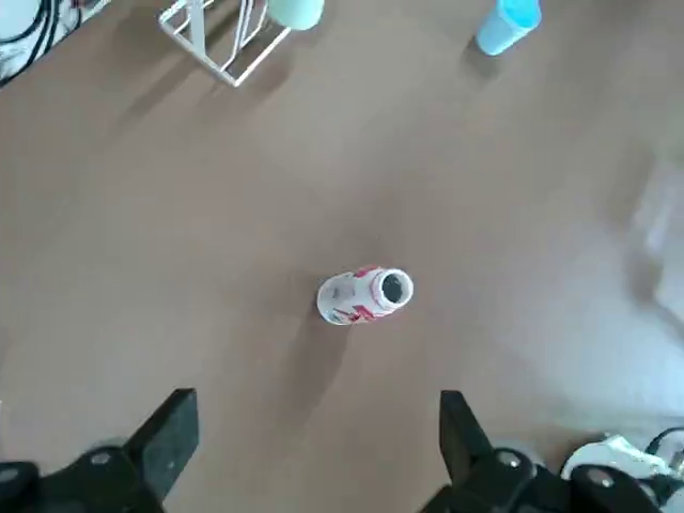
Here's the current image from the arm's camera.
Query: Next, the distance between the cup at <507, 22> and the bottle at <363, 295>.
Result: Around 52cm.
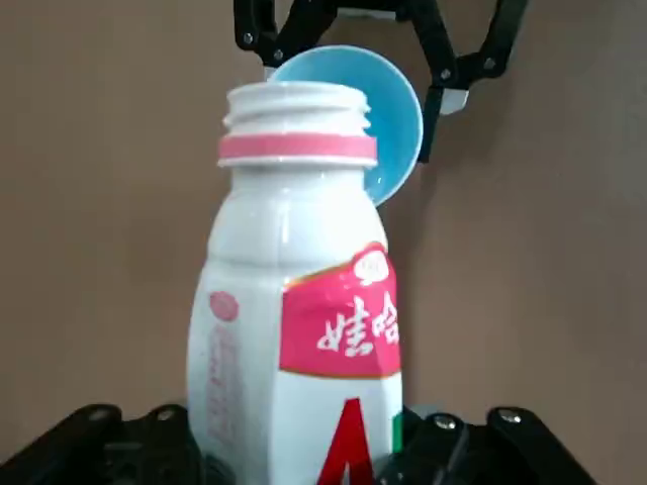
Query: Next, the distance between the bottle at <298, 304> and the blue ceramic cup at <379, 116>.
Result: Around 12cm.
